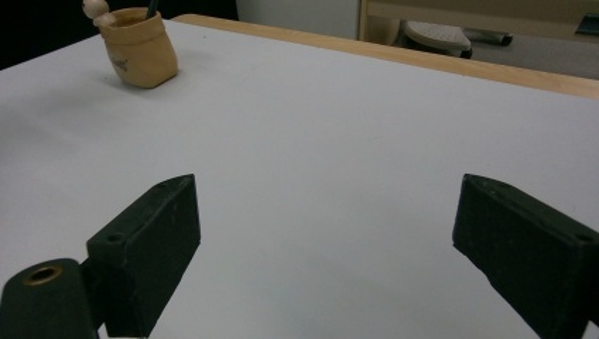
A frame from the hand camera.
From the look of it, point (548, 225) is 2.6 inches from the camera.
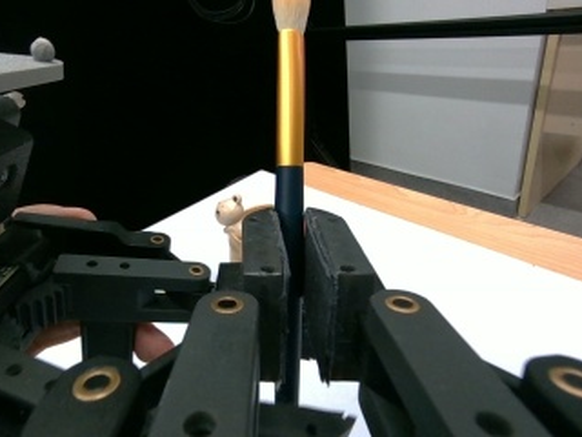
From the look of it, point (535, 115) is 50.5 inches from the camera.
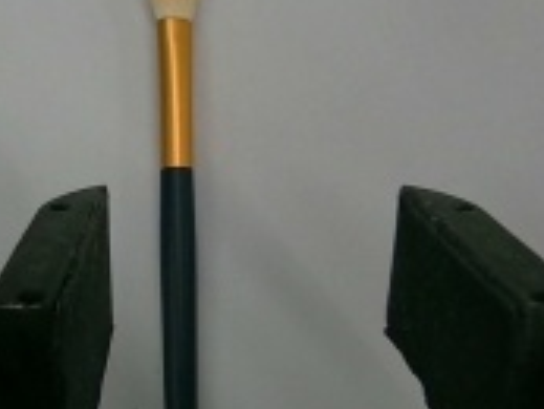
From the look of it, point (422, 297) is 3.7 inches from the camera.
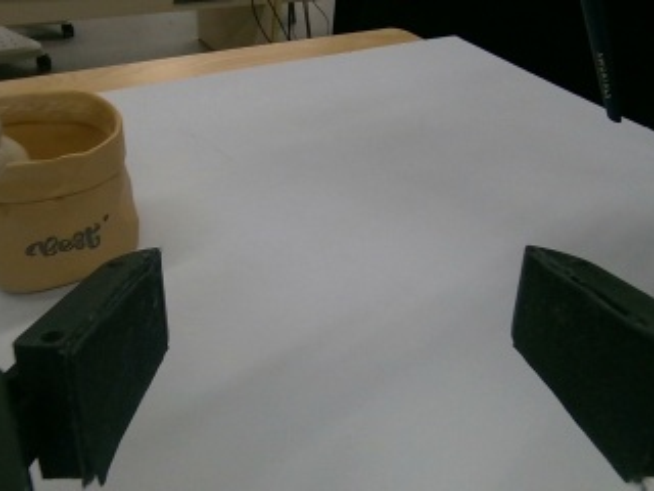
From the look of it, point (612, 158) is 16.9 inches from the camera.
